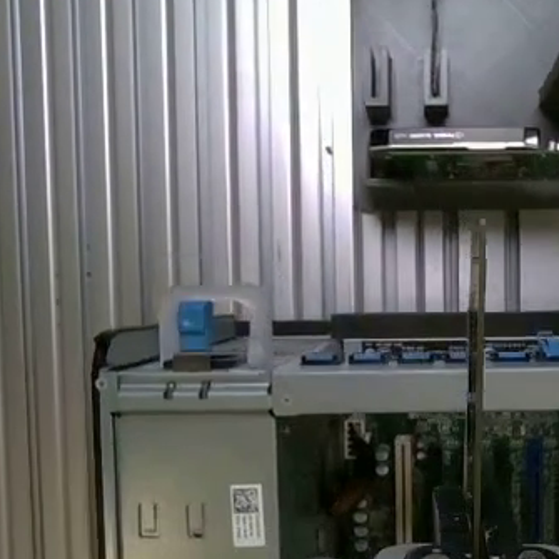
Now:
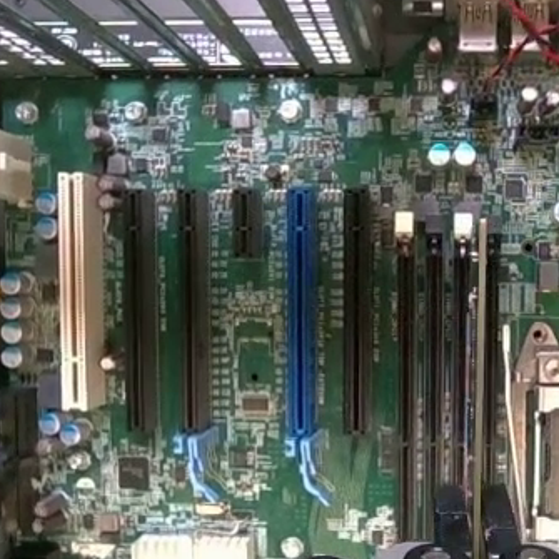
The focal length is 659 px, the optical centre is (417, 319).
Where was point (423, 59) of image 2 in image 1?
out of view
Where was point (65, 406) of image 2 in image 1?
out of view
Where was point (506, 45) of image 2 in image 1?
out of view
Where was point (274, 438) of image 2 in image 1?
out of view
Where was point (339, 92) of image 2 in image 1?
hidden
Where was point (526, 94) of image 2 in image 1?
out of view
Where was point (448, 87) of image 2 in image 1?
out of view
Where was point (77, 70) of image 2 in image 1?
hidden
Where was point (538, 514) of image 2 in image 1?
out of view
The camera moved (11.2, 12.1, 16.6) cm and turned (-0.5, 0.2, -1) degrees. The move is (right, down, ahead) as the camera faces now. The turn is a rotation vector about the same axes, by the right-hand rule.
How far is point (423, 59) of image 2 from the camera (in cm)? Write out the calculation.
Match in image 1: out of view, so can't triangulate
Depth by eye ≈ 24.1 cm
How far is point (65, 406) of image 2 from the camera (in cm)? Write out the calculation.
Match in image 1: out of view, so can't triangulate
Depth by eye ≈ 23.5 cm
